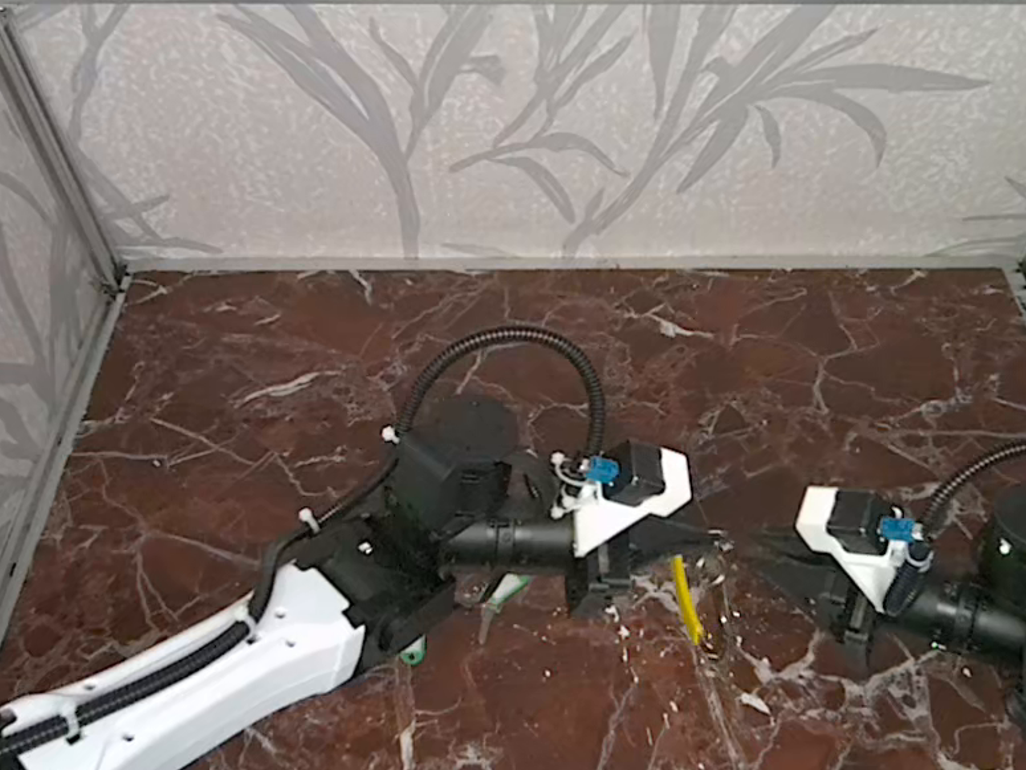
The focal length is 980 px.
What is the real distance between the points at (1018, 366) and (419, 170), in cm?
74.6
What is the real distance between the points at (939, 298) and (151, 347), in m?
0.962
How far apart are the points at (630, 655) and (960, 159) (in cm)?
71.6
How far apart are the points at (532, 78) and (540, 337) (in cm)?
61.3
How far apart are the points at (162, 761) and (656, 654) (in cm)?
53.7
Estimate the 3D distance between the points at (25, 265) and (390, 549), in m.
0.728
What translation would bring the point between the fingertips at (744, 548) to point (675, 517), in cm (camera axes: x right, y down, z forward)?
-6.5, -3.9, -10.4
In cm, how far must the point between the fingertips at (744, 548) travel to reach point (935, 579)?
13.0
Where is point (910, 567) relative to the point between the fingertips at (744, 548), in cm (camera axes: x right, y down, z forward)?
7.4, -1.1, -11.3
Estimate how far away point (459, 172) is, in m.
1.174
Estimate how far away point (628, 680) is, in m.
0.902
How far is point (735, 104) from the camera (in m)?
1.108
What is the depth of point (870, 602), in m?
0.619
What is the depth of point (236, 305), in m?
1.198
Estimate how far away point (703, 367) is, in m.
1.141
